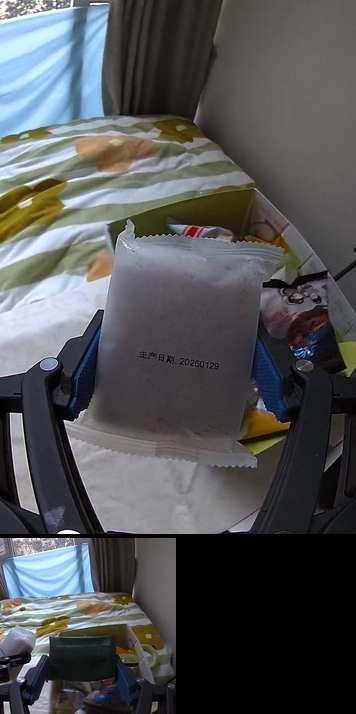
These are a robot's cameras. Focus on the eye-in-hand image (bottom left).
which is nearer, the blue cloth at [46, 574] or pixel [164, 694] It looks like pixel [164, 694] is nearer.
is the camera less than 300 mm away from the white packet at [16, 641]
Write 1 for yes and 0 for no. 1
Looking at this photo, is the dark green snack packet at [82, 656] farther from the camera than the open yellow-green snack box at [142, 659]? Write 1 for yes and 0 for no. 0
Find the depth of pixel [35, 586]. It's roughly 138.7 cm from the lens.
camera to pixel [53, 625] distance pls It's roughly 86.2 cm from the lens.
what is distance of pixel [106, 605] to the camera Looks like 101.0 cm.
